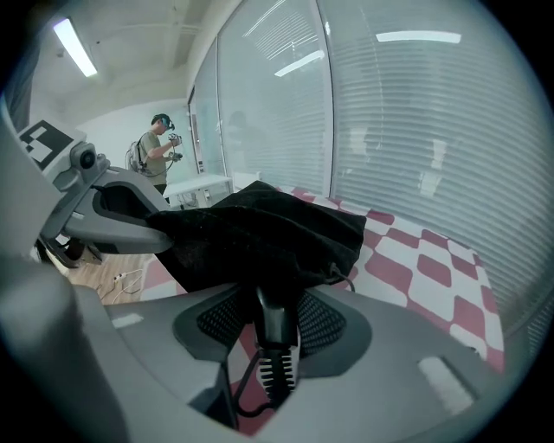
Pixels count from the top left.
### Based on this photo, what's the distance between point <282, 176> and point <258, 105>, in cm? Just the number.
44.0

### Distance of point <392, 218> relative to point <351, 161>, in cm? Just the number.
23.1

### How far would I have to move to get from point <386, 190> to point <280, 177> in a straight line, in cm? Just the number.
49.8

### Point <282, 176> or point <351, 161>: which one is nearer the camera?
point <351, 161>

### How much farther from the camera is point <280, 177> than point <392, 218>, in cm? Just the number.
36.5

